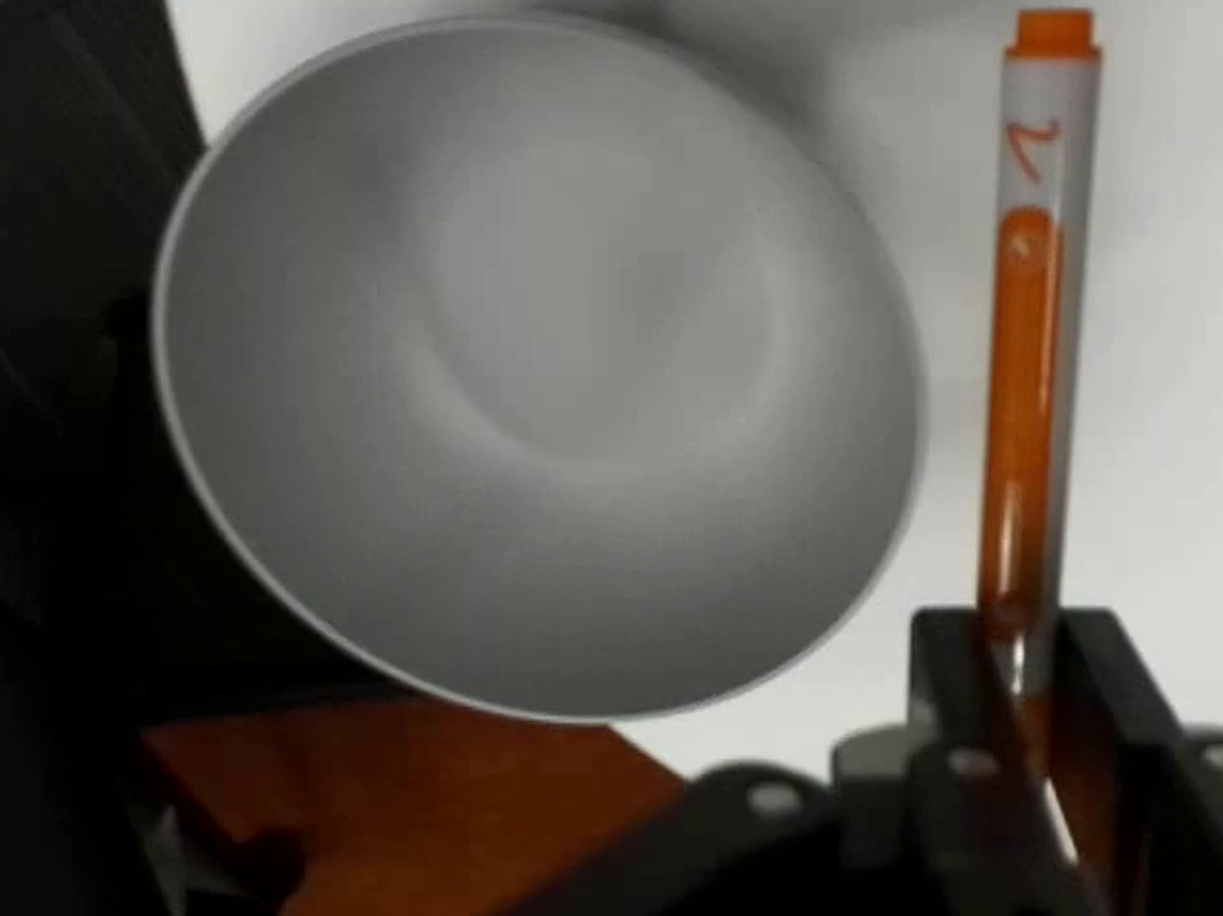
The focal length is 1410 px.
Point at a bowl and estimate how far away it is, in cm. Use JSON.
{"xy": [537, 336], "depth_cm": 37.7}
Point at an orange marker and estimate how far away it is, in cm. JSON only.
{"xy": [1047, 62], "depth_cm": 14.7}
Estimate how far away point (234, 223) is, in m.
0.318
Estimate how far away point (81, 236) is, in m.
1.249
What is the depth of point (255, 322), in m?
0.343
